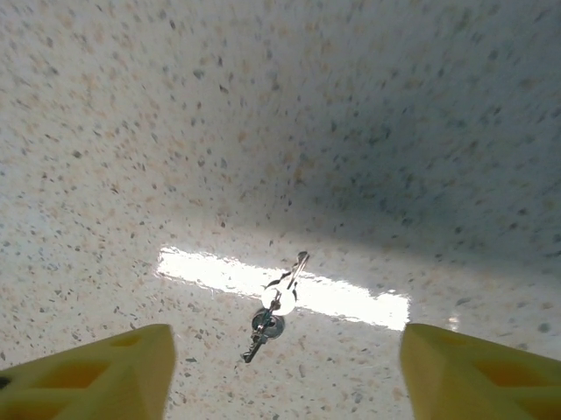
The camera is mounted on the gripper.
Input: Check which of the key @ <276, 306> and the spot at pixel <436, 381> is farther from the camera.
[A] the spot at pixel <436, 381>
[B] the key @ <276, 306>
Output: B
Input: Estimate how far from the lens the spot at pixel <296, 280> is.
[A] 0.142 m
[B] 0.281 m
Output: A
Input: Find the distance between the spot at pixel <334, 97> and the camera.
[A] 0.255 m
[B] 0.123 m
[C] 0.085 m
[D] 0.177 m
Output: B
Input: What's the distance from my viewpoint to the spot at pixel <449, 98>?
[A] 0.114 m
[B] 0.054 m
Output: A
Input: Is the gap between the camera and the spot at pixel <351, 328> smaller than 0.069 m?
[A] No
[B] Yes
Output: A
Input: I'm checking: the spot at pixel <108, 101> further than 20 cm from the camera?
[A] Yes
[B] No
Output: B
